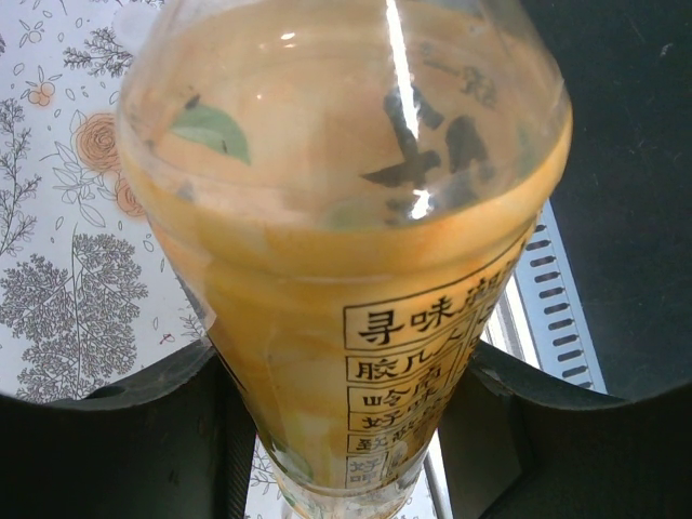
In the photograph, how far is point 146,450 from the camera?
61 millimetres

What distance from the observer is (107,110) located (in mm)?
274

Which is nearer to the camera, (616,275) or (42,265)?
(42,265)

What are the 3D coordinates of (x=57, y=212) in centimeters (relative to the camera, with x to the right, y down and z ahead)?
(-18.0, -3.0, 26.5)

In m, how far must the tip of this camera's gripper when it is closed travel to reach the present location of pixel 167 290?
0.161

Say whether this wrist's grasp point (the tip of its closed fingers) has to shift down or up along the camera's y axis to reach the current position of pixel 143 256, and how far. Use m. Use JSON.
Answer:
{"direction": "up", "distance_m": 0.021}

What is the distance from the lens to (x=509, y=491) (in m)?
0.067

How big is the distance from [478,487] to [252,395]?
4.9 cm

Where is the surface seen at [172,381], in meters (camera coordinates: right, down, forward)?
(-0.033, 0.024, 0.082)

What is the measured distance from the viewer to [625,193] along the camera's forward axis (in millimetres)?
298

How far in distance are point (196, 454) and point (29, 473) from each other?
3.9 cm

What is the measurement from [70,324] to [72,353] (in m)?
0.017

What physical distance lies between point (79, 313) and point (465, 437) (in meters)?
0.253

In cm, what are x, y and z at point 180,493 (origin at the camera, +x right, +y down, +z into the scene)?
(-2.8, 4.1, 7.4)

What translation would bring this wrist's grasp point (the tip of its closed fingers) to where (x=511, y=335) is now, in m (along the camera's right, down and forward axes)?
(0.112, 0.032, 0.132)

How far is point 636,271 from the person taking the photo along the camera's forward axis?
0.293 metres

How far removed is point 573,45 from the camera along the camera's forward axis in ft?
1.010

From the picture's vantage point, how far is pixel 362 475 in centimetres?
10.8

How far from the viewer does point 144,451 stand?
61 mm

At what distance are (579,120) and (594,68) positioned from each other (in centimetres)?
4.2

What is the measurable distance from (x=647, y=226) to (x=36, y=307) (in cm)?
41.0

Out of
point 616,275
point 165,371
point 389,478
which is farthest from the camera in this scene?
point 616,275

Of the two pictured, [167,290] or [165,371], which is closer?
[165,371]

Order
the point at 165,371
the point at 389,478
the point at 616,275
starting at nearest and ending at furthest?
the point at 165,371 < the point at 389,478 < the point at 616,275

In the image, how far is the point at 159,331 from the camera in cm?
26.3

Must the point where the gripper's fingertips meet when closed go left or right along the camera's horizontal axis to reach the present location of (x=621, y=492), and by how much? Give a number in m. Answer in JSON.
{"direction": "right", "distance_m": 0.028}
